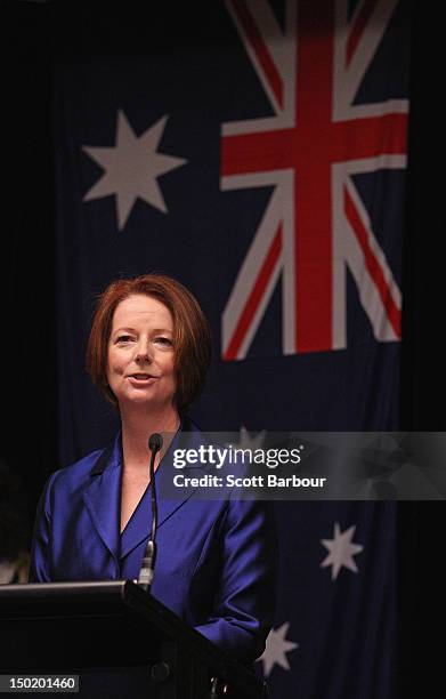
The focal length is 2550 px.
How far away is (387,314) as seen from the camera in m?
8.65

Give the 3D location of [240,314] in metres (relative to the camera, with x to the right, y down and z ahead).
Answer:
(0.06, -0.12, 9.11)

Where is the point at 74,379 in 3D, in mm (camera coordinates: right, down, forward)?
(-547, 112, 9404)

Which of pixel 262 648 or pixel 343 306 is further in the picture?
pixel 343 306

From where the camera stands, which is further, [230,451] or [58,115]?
[58,115]

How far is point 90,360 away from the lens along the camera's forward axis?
5.20 meters

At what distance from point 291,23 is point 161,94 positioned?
63cm

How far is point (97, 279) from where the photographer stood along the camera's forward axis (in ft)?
31.1

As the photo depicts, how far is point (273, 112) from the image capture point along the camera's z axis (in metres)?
9.22

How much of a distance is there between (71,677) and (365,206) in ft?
16.5

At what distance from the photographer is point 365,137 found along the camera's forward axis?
8896mm

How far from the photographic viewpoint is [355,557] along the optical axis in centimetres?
846

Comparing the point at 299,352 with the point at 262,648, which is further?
the point at 299,352

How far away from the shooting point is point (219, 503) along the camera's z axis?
4814 millimetres

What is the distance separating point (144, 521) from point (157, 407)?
307mm

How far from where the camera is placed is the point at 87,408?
933cm

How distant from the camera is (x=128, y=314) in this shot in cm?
513

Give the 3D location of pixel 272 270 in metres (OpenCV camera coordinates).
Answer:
(0.18, -0.28, 9.11)

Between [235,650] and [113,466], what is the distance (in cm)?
71

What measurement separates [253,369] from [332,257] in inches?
19.4

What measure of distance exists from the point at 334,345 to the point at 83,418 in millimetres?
1069
